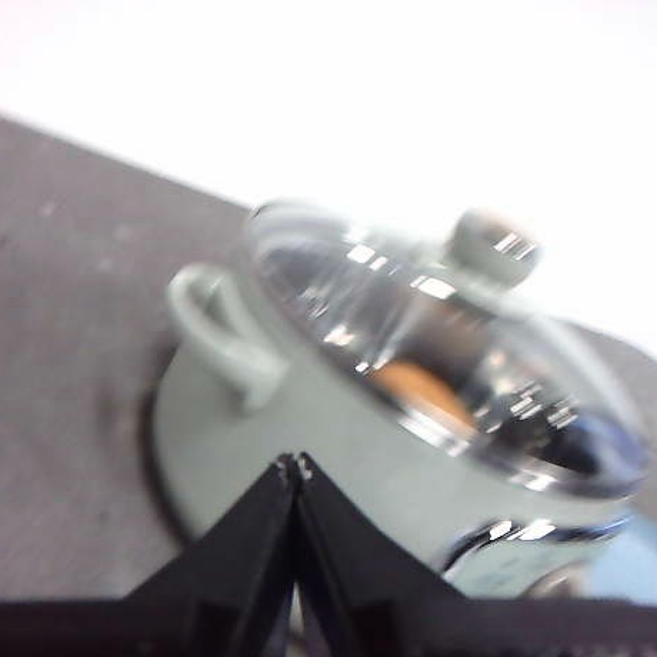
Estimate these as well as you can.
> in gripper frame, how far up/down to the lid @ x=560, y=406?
down by 10.3 centimeters
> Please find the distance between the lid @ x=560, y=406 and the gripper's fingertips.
31.1 centimeters
